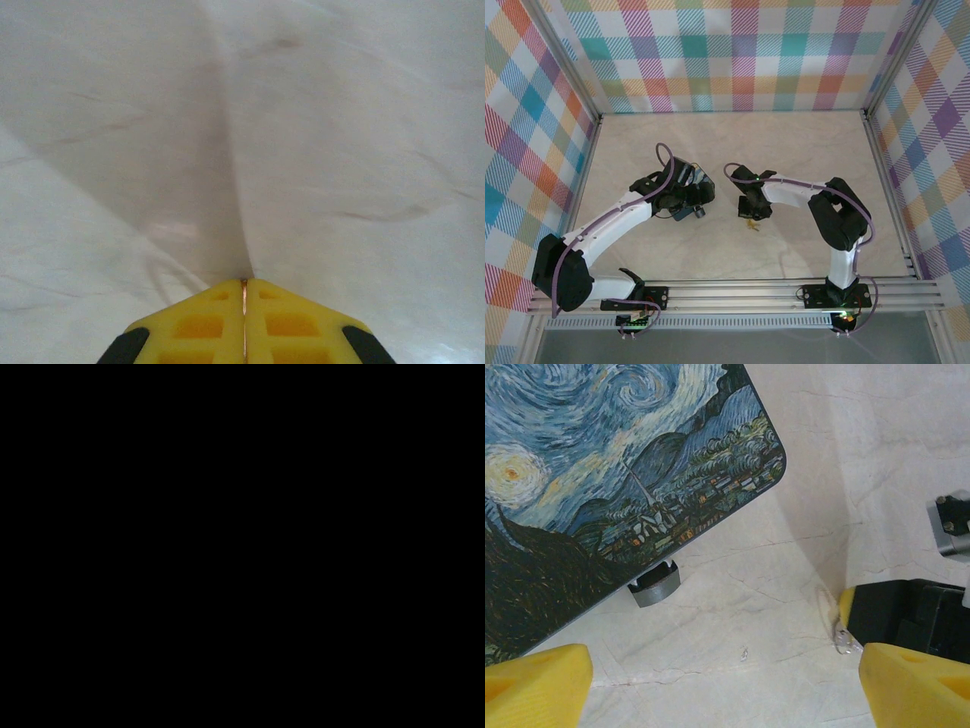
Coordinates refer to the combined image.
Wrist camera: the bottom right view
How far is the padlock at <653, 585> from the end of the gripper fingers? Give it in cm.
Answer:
About 9.5 centimeters
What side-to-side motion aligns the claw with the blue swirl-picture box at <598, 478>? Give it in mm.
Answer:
Left: 51 millimeters
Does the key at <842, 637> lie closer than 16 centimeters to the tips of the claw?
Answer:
No
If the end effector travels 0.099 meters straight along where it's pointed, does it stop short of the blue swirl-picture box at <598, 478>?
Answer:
No
